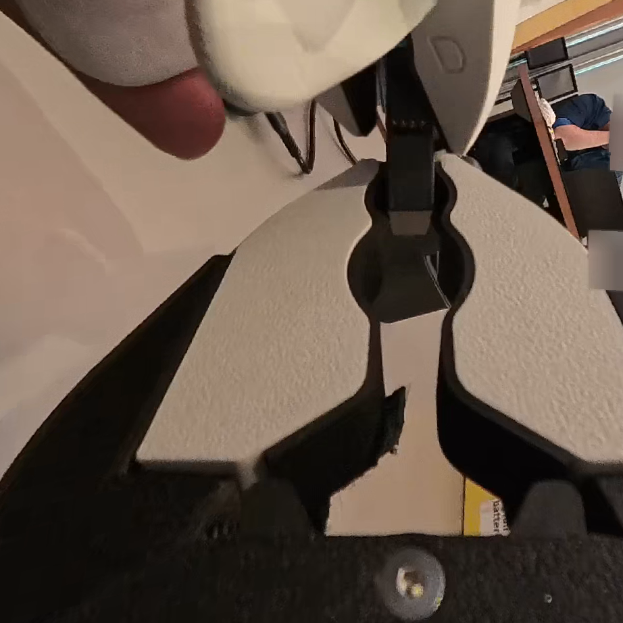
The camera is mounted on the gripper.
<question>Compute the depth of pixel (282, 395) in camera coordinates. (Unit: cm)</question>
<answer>7.6</answer>
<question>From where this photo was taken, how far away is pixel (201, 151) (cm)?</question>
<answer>11.1</answer>
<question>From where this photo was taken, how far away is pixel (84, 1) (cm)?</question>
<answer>8.2</answer>
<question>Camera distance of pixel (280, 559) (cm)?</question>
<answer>5.8</answer>
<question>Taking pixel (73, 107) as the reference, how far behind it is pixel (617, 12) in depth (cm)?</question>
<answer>191.7</answer>
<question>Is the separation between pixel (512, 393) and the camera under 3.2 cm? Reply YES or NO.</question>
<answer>NO</answer>
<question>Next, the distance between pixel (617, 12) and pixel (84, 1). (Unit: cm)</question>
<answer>281.5</answer>
